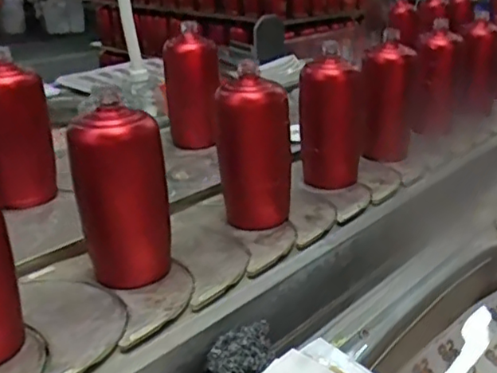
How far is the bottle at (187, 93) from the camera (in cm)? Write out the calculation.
Edges: (187, 21), (196, 149)
Actual span: about 20.1 cm
Span in the image = sqrt((196 - 187)^2 + (149 - 21)^2) = 128 px
Focal length: about 610 px
Distance = focal length * actual span / span in the image = 610 * 20.1 / 128 = 95.8 cm
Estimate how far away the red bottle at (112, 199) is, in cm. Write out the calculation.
Edges: (104, 86), (133, 289)
Actual span: about 19.6 cm
Span in the image = sqrt((133 - 104)^2 + (289 - 86)^2) = 205 px
Distance = focal length * actual span / span in the image = 610 * 19.6 / 205 = 58.3 cm
